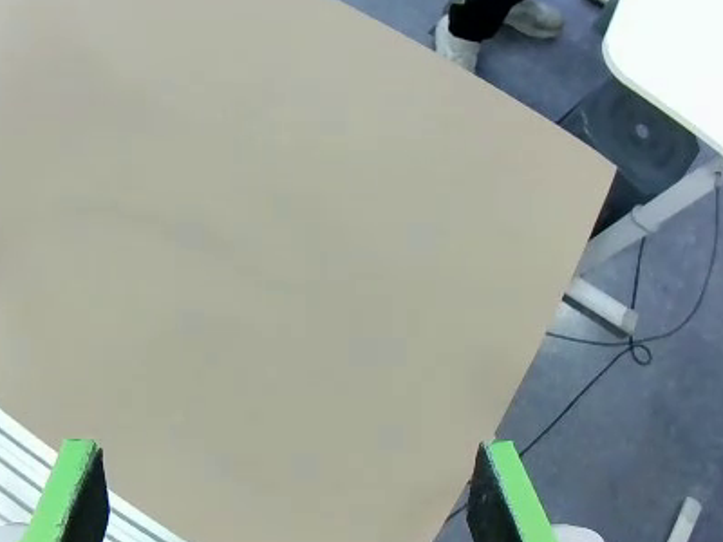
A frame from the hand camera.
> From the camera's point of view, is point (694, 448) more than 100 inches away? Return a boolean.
false
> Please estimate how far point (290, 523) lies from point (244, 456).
3.1 inches
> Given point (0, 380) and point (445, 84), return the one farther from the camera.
point (445, 84)
